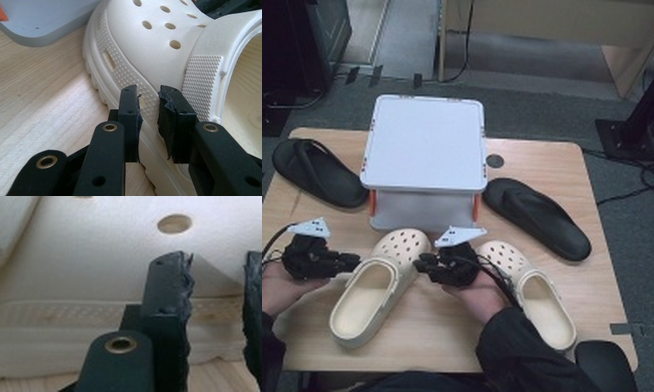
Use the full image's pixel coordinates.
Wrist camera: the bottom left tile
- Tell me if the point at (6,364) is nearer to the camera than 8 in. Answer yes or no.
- yes
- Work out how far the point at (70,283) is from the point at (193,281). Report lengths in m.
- 0.032 m
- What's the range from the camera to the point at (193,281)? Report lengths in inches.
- 3.6 in
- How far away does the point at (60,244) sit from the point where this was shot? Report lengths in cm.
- 9.6 cm
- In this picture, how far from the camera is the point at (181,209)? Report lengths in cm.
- 9.3 cm
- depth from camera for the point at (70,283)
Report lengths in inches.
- 4.0 in
